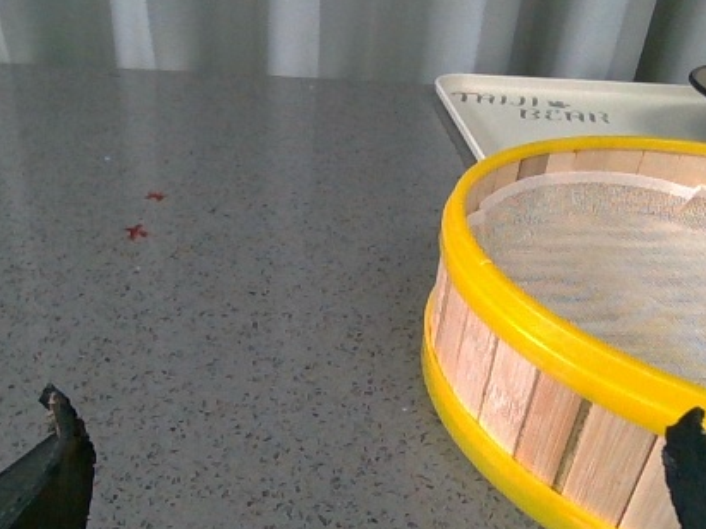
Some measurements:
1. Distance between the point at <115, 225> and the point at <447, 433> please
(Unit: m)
0.220 metres
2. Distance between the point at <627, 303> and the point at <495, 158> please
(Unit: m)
0.083 metres
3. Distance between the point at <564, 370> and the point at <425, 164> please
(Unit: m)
0.306 metres
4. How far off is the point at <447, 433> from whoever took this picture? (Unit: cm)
24.7 centimetres
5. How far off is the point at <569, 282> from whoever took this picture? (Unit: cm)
29.5 centimetres
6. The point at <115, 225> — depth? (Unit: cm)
36.9 centimetres
